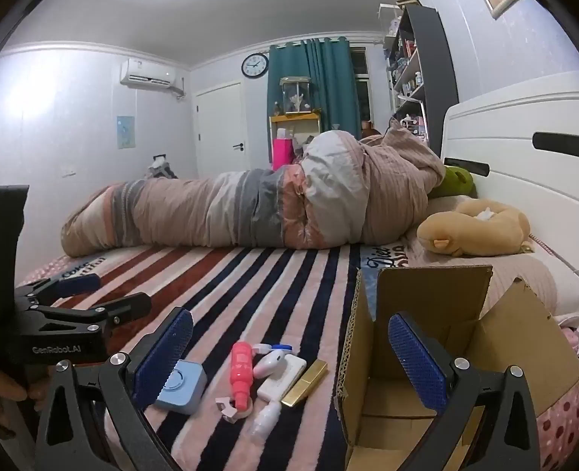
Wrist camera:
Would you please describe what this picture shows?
A bedroom with a bed holding an open cardboard box, several small objects and a rolled-up quilt, with black gripper parts and a camera in the foreground.

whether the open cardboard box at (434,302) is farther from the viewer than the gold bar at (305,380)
No

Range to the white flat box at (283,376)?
27.2cm or so.

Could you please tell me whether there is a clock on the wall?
Yes, there is.

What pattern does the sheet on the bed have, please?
It has stripes in dark blue, reddish brown and pale tones.

